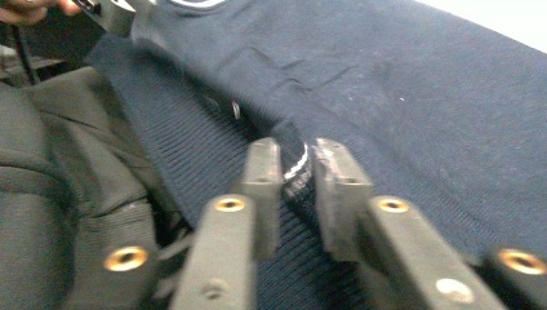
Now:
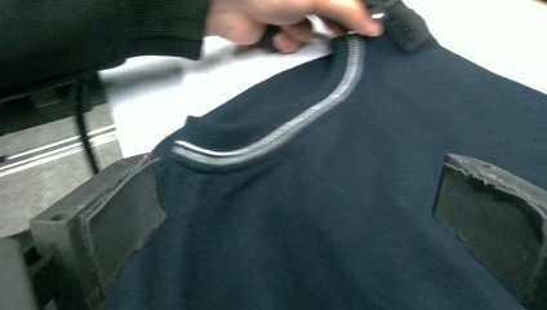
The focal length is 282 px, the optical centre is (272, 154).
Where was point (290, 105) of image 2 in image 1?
out of view
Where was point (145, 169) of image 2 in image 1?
on the gripper
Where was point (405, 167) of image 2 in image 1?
[281, 16]
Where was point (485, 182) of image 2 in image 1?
on the gripper
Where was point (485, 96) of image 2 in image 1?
out of view
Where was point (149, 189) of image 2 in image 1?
on the gripper
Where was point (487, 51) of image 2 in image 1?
out of view
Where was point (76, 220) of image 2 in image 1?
on the gripper
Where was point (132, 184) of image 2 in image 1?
on the gripper
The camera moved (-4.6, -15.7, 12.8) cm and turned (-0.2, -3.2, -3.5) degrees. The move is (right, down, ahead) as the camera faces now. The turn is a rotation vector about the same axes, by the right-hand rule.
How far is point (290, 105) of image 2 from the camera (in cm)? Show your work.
Match in image 1: out of view, so can't triangulate
Estimated depth ≈ 20.5 cm
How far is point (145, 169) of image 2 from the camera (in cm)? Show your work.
Match in image 1: it moves with the camera, so can't triangulate
Estimated depth ≈ 8.3 cm
